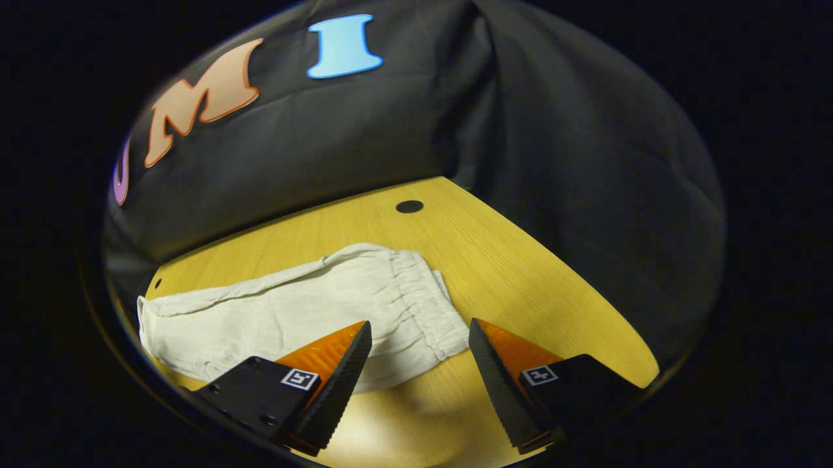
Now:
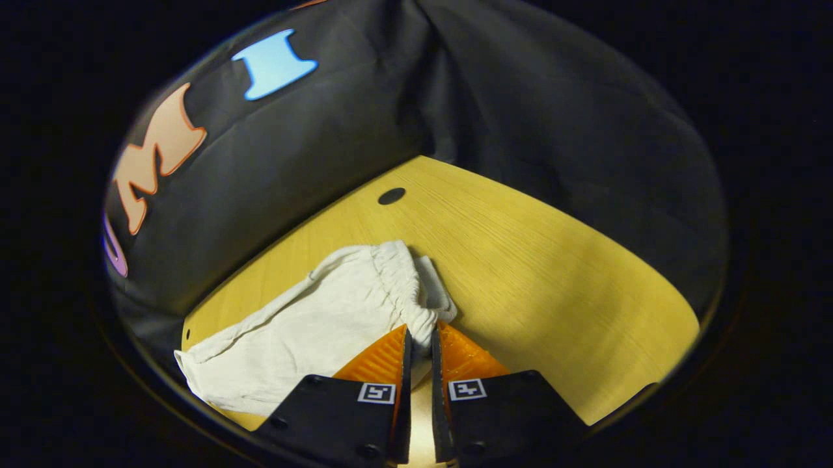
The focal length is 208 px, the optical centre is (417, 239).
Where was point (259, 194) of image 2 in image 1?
[283, 169]
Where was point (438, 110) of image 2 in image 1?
[471, 138]
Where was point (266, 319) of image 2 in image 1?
[261, 290]
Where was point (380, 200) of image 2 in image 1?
[398, 207]
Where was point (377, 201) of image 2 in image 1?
[394, 207]
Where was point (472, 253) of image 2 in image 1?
[475, 274]
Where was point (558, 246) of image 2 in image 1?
[549, 285]
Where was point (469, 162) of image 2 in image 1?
[483, 194]
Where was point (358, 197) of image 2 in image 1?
[376, 199]
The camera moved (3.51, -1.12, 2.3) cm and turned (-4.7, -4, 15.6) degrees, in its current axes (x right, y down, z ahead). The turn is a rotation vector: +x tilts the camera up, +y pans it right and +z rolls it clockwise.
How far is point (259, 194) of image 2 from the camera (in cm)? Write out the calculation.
Same point in image 1: (283, 169)
Lens distortion: too large to triangulate
Depth ≈ 33.3 cm
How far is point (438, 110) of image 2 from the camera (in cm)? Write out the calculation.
Same point in image 1: (471, 138)
Lens distortion: too large to triangulate
Depth ≈ 47.7 cm
